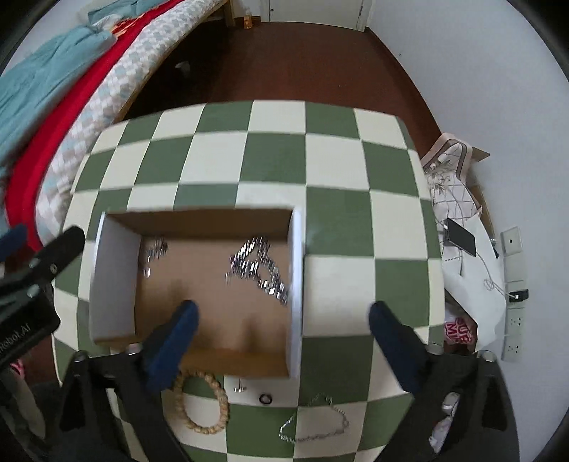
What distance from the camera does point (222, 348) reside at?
0.615 feet

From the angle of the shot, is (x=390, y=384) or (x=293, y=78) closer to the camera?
(x=390, y=384)

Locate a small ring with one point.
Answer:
(266,398)

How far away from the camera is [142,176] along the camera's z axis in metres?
0.237

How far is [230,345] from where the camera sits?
189mm

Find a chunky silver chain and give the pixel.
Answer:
(257, 267)

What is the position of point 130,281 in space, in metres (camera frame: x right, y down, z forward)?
(-0.161, 0.042, 0.188)

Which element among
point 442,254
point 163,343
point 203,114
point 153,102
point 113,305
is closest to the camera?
point 163,343

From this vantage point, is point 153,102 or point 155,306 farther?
point 153,102

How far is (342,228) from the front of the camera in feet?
0.734

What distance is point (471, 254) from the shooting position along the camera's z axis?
46.3 centimetres

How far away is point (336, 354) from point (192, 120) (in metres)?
0.346

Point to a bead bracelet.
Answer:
(202, 401)

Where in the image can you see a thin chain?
(315, 419)

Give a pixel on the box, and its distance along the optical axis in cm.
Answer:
(213, 313), 19.7 cm

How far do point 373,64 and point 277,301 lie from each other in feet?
5.192

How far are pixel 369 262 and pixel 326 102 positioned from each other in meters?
0.923

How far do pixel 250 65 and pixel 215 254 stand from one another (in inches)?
48.85

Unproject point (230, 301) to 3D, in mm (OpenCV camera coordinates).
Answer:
(-50, 57, 201)

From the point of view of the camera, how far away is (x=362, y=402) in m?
0.175

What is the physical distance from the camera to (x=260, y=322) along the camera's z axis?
0.196m

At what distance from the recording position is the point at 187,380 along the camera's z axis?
6.99 inches
